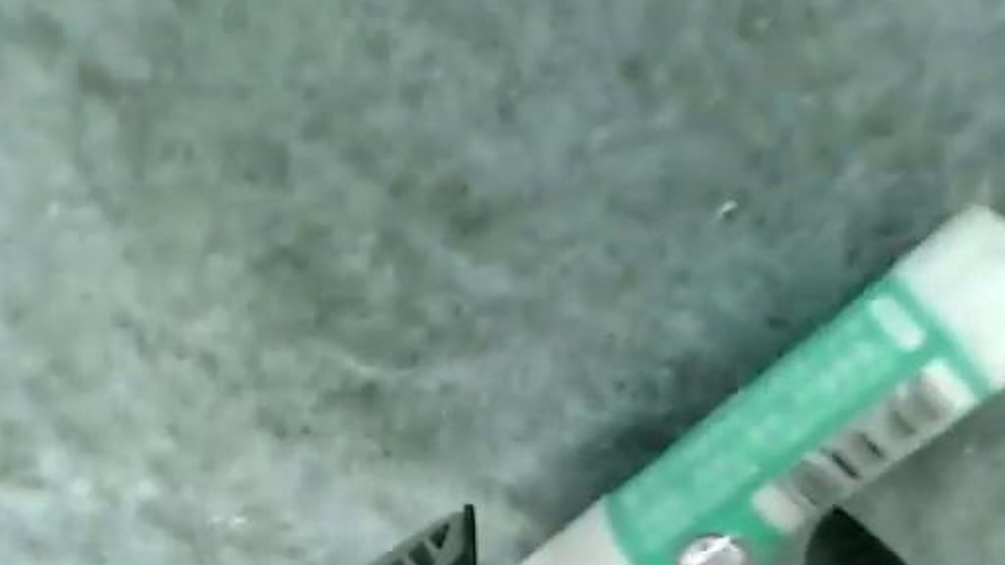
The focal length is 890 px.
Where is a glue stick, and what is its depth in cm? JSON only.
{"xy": [974, 307], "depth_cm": 10.8}
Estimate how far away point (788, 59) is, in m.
0.107
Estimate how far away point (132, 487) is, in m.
0.132
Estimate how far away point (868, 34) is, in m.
0.106
